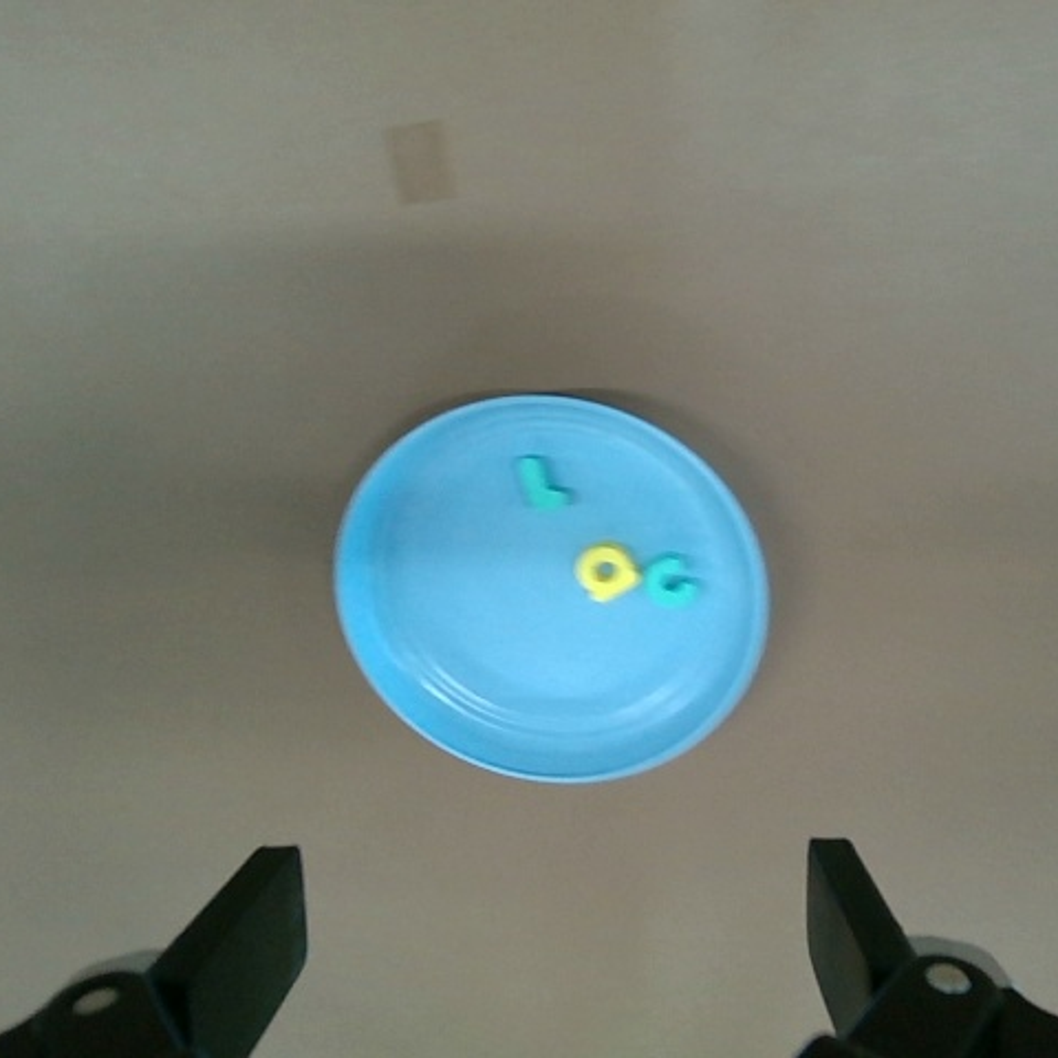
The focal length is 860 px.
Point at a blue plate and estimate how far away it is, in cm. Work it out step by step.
Position in the image: (552, 660)
Opposite edges: (336, 589), (765, 589)
Size in the image = 765 - 336 = 429 px
Physical size ≈ 19.7 cm
Depth = focal length * physical size / size in the image = 860 * 19.7 / 429 = 39.5 cm
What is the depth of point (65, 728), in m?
0.469
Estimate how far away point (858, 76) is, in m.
0.322
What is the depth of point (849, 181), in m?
0.337
